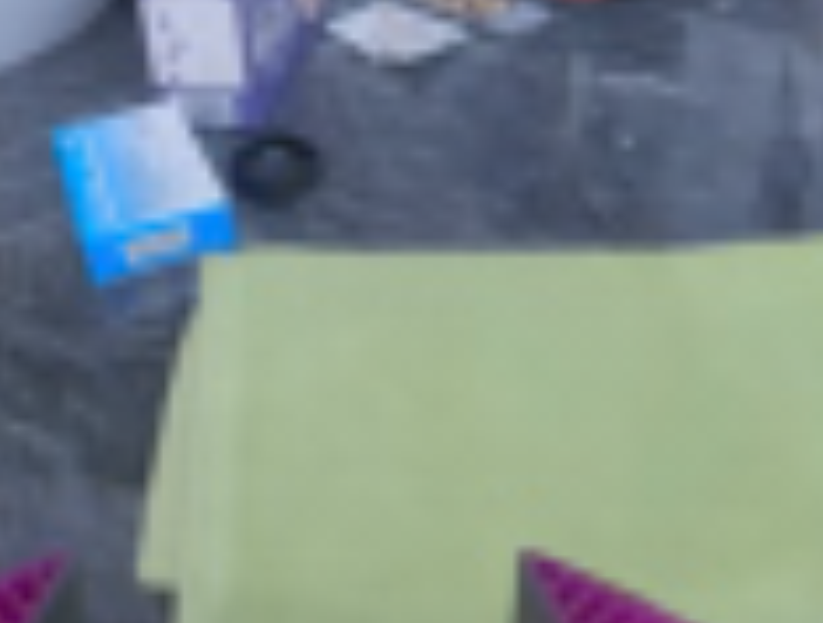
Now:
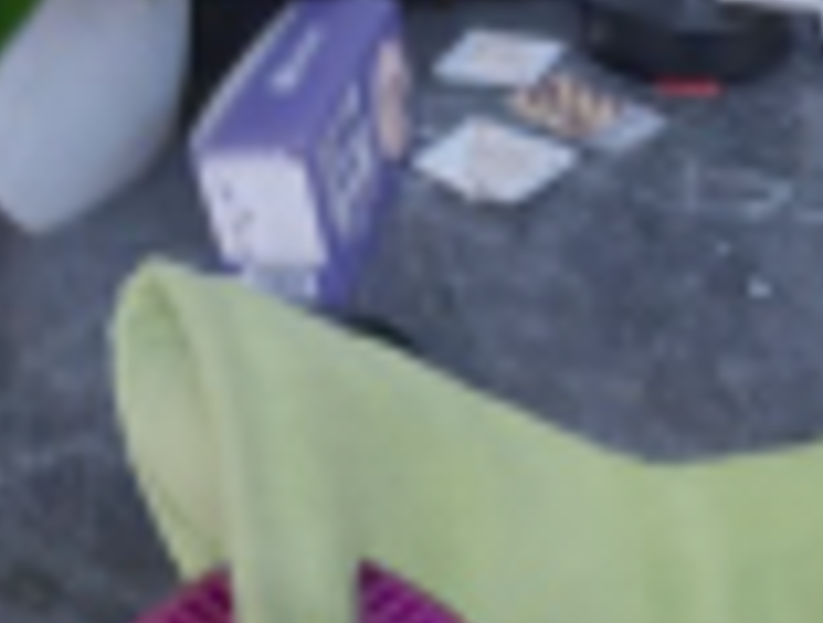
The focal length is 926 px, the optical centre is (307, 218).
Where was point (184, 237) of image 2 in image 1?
[118, 80]
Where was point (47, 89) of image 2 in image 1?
out of view
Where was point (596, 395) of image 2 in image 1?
[473, 205]
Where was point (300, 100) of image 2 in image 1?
out of view
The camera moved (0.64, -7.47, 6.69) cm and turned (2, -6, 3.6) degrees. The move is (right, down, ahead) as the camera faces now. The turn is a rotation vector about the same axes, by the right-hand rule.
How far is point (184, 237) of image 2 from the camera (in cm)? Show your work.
Match in image 1: (118, 80)
Lens distortion: small
With the camera's turn undone = (118, 80) rotated by (-2, 6, -3.6) degrees = (211, 124)
Disparity in y = 124 - 237 = -113 px
Pixels from centre = 124 - 218 = -94 px
Depth = (focal length * move down - pixels from centre * move ahead) / disparity = (926 * (-7.47) - (-94) * 6.69) / (-113) = (-6917.22 - (-628.86)) / (-113) = -6288.36 / (-113) = 55.6 cm
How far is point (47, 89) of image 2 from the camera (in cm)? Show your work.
Match in image 1: out of view, so can't triangulate
Depth ~ 52.0 cm
